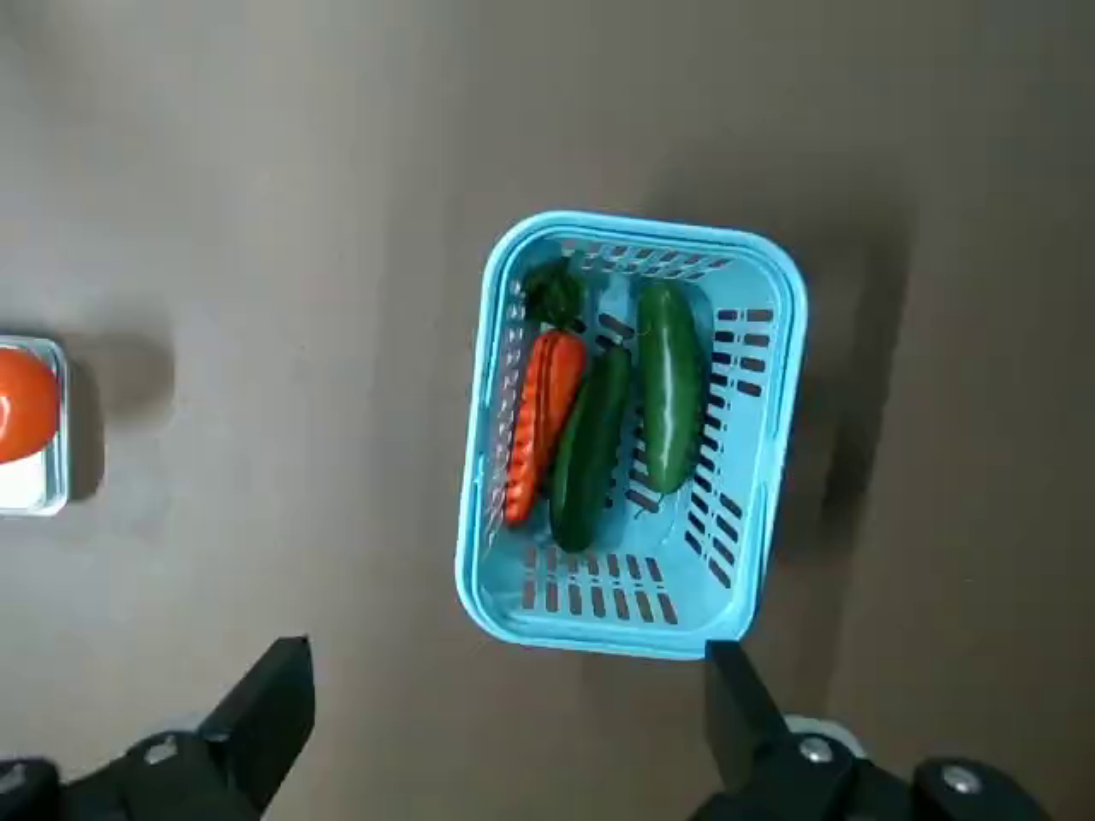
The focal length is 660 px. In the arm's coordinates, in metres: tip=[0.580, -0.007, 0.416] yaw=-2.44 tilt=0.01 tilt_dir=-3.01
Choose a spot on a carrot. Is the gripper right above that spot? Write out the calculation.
Carrot: at (543, 423)
Going straight down, the gripper lands at: (537, 425)
Offset right in the image ≈ 0.004 m
Offset up in the image ≈ 0.002 m
Image right, in the arm's axes = (cos(yaw), sin(yaw)) = (cos(-2.44), sin(-2.44)) = (-0.764, -0.645)
Image up, in the arm's axes = (-sin(yaw), cos(yaw)) = (0.645, -0.764)
Move = offset right * image right + offset up * image up = 0.004 * (-0.764, -0.645) + 0.002 * (0.645, -0.764) = (-0.002, -0.004) m
Goal = tip + move = (0.580, -0.007) + (-0.002, -0.004) = (0.578, -0.011) m
Distance to move = sqrt((-0.002)^2 + (-0.004)^2) = 0.004 m
Lined up (within 0.02 m)? 0.004 < 0.02, so yes
